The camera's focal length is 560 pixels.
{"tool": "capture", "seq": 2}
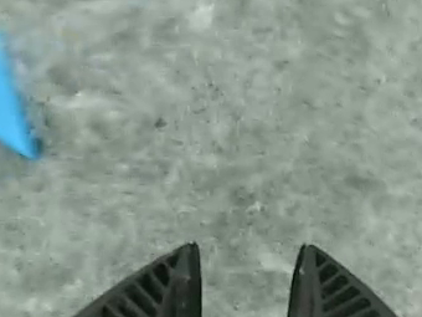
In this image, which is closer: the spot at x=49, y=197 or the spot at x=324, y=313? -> The spot at x=324, y=313
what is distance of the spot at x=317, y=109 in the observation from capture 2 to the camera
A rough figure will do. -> 7 inches
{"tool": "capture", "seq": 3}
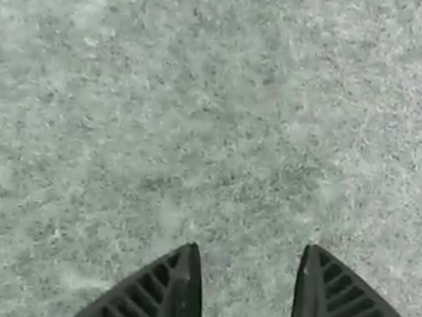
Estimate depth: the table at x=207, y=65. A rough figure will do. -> 8 inches
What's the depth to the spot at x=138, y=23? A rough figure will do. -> 8 inches
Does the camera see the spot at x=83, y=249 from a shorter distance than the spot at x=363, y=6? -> Yes
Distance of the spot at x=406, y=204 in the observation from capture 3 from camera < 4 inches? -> No
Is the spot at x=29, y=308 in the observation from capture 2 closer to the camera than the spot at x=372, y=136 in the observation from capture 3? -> Yes
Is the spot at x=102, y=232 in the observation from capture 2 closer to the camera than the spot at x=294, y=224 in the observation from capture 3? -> Yes
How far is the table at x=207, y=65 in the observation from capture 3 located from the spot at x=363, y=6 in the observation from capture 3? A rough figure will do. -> 3 inches
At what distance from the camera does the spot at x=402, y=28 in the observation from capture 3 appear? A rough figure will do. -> 9 inches
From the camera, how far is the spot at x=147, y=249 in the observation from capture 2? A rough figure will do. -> 6 inches
